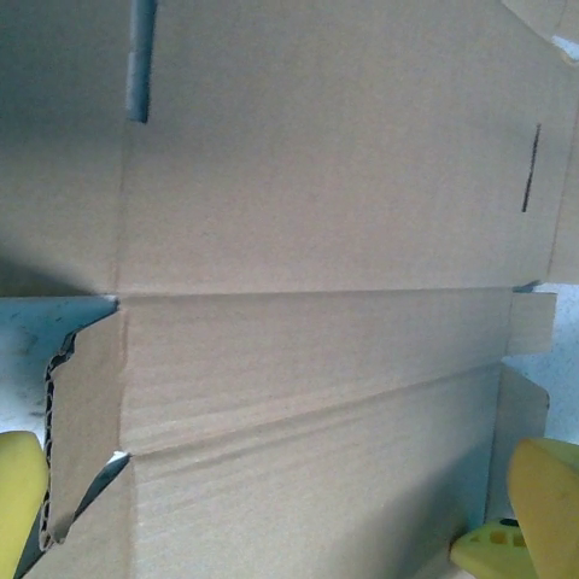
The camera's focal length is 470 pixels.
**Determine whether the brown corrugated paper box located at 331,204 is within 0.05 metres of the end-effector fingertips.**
Nope

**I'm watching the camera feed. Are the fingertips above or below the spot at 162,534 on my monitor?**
Above

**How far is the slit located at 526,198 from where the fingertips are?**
0.305 metres

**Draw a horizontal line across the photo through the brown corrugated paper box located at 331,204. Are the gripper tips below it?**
Yep

